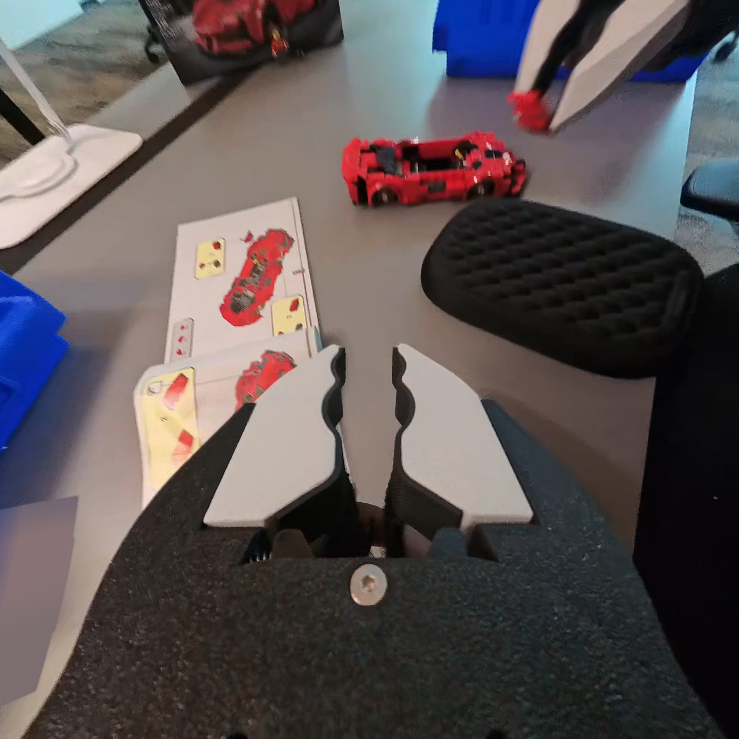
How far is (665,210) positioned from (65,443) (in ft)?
1.662

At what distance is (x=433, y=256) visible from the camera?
0.246 m

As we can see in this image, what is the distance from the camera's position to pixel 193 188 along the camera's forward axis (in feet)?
1.164

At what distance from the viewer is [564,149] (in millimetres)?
311

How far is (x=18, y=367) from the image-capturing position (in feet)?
0.702

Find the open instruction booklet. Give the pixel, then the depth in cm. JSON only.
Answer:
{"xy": [239, 288], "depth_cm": 27.6}

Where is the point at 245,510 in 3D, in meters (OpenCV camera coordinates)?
(-0.026, 0.030, 0.065)

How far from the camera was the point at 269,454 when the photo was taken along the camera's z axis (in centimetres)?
7.8

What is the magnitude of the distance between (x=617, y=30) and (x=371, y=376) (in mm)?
211

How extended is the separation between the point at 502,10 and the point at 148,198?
1.428ft

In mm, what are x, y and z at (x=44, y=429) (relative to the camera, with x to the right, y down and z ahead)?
(-244, 45, 232)

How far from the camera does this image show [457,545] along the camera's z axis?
0.190ft

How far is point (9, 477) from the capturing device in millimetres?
218

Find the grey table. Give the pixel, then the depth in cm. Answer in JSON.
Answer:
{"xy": [360, 100], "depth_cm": 40.3}

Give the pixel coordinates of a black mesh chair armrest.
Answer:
(718, 189)

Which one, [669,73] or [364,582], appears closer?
[364,582]

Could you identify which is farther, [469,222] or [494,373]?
[469,222]

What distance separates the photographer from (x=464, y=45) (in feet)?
1.193

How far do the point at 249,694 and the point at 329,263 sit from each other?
0.275 m

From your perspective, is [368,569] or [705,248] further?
[705,248]

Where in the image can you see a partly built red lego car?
(433, 168)
